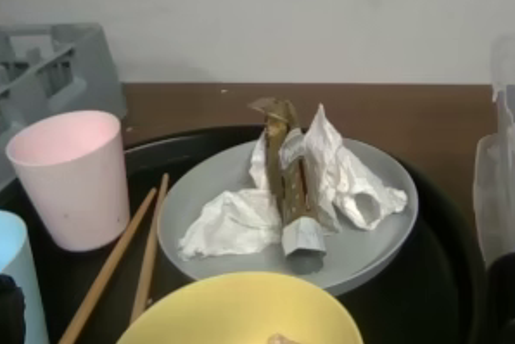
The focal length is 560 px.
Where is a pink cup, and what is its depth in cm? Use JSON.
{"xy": [94, 216], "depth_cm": 39.2}
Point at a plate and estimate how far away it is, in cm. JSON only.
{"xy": [363, 249], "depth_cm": 37.7}
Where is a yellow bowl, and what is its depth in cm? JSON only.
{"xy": [216, 318], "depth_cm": 30.2}
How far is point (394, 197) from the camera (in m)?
0.402
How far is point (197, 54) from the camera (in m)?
0.679
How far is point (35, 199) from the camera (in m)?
0.382
